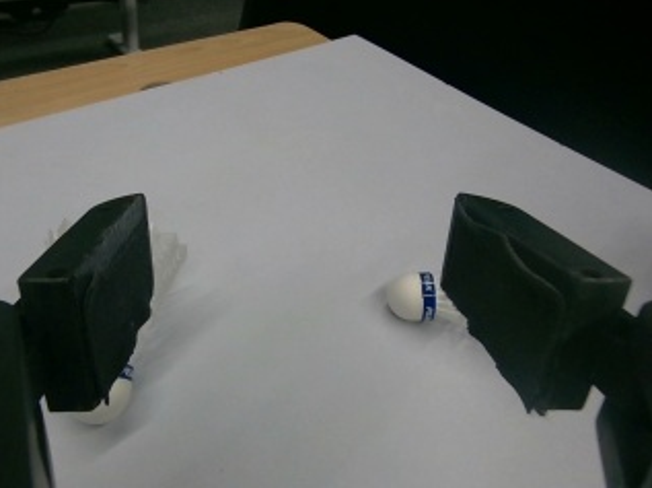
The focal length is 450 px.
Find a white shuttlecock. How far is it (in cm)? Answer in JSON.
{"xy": [420, 303], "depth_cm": 23.4}
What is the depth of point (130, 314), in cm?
9.3
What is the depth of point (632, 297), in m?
0.289
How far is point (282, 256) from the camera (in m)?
0.268
